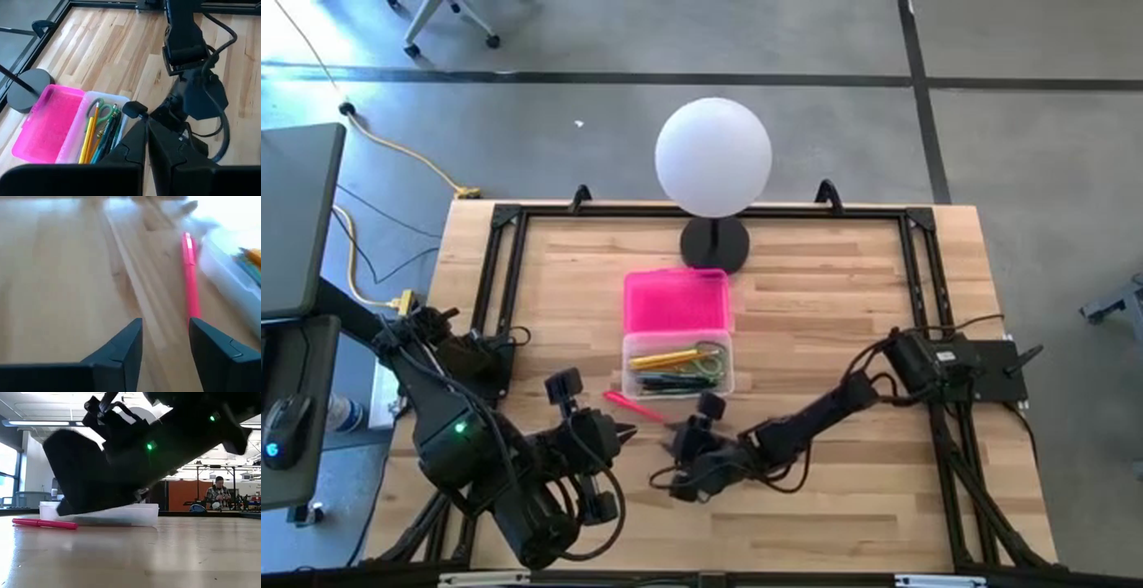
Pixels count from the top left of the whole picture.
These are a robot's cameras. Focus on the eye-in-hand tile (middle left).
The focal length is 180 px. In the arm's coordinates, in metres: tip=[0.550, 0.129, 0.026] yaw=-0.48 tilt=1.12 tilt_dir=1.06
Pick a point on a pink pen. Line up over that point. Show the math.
Pink pen: pixel (190, 277)
Going straight down, the gripper lands at: (161, 343)
Error right in the image: about 0.030 m
Error up in the image: about 0.062 m
Image right, in the arm's axes = (cos(yaw), sin(yaw)) = (cos(-0.48), sin(-0.48)) = (0.887, -0.462)
Image up, in the arm's axes = (-sin(yaw), cos(yaw)) = (0.462, 0.887)
Move = error right * image right + error up * image up = 0.030 * (0.887, -0.462) + 0.062 * (0.462, 0.887) = (0.055, 0.041) m
New position = tip + move = (0.550, 0.129) + (0.055, 0.041) = (0.605, 0.170) m
Length of the move = sqrt(0.055^2 + 0.041^2) = 0.069 m
Lined up already (within 0.02 m)? 0.069 >= 0.02, so no
